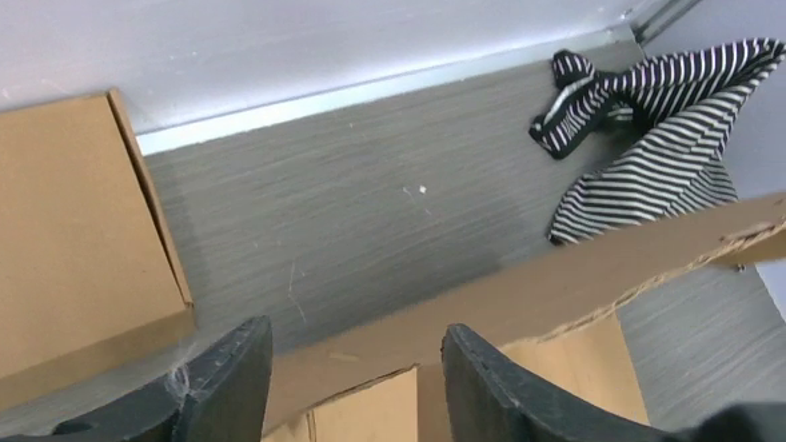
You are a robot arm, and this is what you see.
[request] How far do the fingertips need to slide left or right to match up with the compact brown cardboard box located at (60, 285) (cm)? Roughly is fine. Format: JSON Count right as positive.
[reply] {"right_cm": -20}
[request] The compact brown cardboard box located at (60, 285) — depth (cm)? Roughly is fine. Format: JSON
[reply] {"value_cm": 35}
